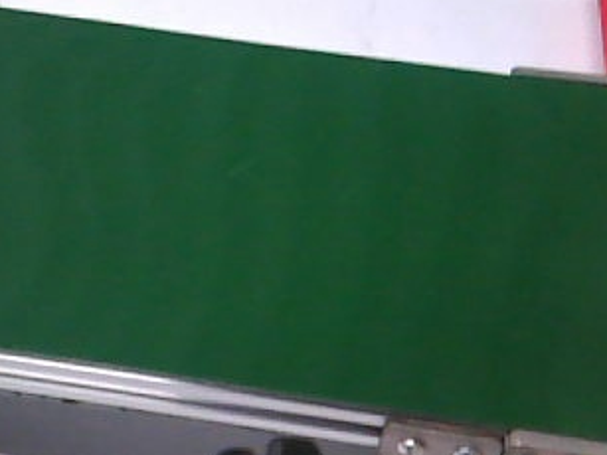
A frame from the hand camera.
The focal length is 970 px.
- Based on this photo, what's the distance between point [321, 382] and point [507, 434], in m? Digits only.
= 0.053
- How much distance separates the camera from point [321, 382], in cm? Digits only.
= 27.8
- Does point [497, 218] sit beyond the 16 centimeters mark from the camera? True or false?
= True.
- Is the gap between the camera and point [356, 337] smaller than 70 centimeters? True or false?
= True.
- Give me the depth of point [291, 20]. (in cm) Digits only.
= 48.7
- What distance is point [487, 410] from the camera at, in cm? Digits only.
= 27.6
